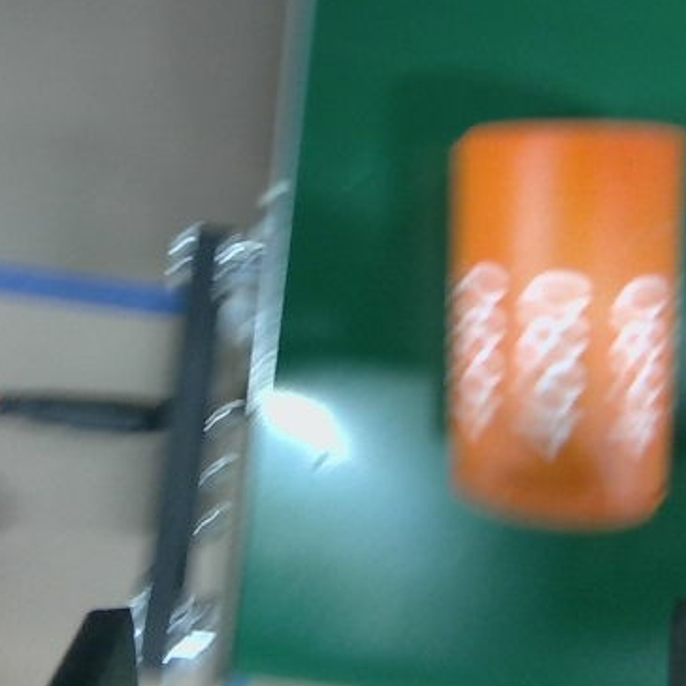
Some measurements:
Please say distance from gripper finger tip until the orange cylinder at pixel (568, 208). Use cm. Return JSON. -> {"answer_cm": 9.1}
